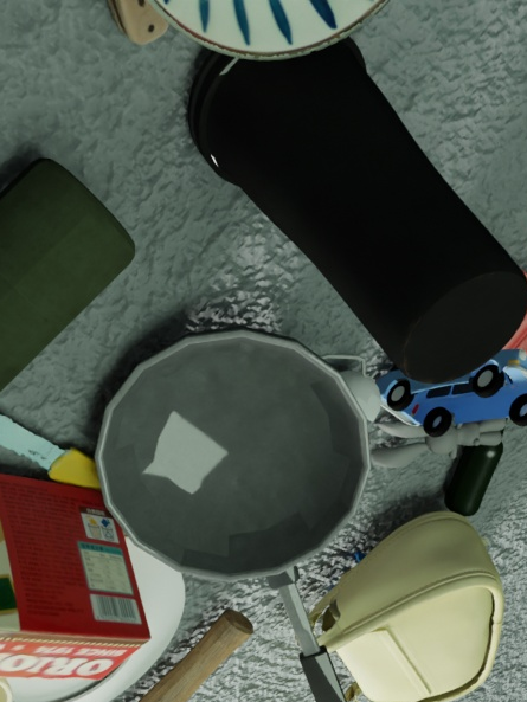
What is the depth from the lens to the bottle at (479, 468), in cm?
93.8
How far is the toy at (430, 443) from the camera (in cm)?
88.3
